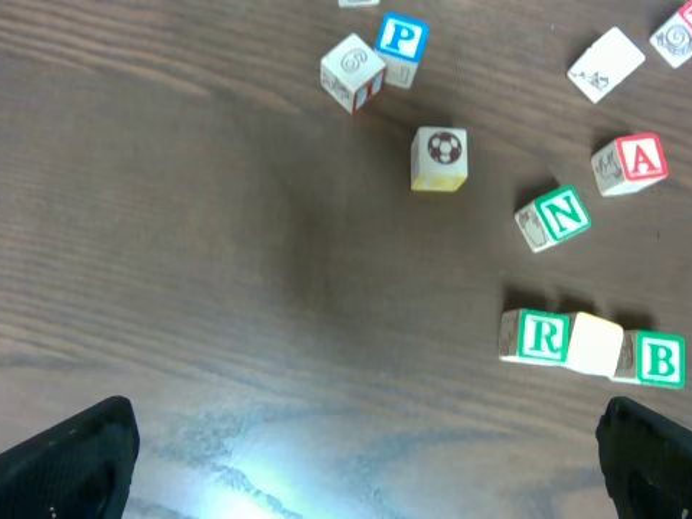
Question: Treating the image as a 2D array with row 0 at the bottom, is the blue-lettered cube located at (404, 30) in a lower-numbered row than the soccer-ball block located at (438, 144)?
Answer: no

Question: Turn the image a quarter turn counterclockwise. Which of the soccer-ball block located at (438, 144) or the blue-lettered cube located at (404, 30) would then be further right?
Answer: the soccer-ball block

